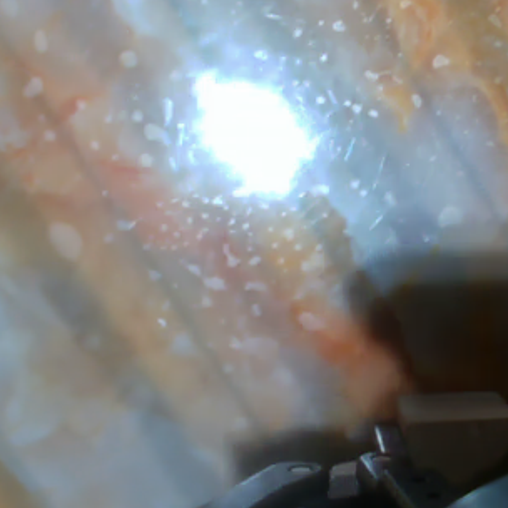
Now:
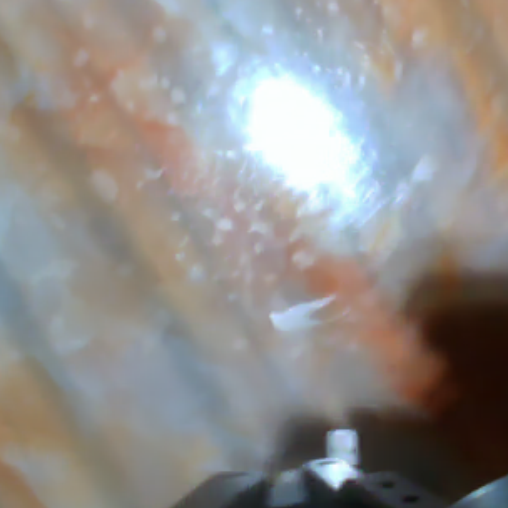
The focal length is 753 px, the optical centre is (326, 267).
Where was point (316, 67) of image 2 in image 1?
[319, 98]
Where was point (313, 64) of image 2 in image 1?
[315, 94]
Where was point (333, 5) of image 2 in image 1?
[339, 25]
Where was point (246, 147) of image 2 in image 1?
[237, 192]
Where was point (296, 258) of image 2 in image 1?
[303, 319]
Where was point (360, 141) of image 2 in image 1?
[372, 183]
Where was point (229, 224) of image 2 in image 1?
[220, 283]
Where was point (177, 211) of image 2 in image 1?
[155, 269]
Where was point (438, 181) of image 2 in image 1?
[467, 230]
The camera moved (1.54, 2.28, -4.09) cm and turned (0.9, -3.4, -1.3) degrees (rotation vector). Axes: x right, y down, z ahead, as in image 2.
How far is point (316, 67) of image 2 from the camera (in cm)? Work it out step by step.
In image 1: (319, 98)
Lens distortion: small
Corrected for the turn = (319, 98) rotated by (-0.9, 3.4, 1.3) degrees = (367, 111)
Disparity in x = 367 - 316 = 51 px
Pixels from centre = 367 - 326 = 41 px
Depth = (focal length * move right - pixels from centre * move ahead) / disparity = (753 * 1.54 - 41 * (-4.09)) / 51 = (1159.62 - (-167.69)) / 51 = 1327.31 / 51 = 26.0 cm
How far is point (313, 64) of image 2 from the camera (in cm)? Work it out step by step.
In image 1: (315, 94)
Lens distortion: small
Corrected for the turn = (315, 94) rotated by (-0.9, 3.4, 1.3) degrees = (363, 107)
Disparity in x = 363 - 313 = 50 px
Pixels from centre = 363 - 326 = 37 px
Depth = (focal length * move right - pixels from centre * move ahead) / disparity = (753 * 1.54 - 37 * (-4.09)) / 50 = (1159.62 - (-151.33)) / 50 = 1310.95 / 50 = 26.2 cm
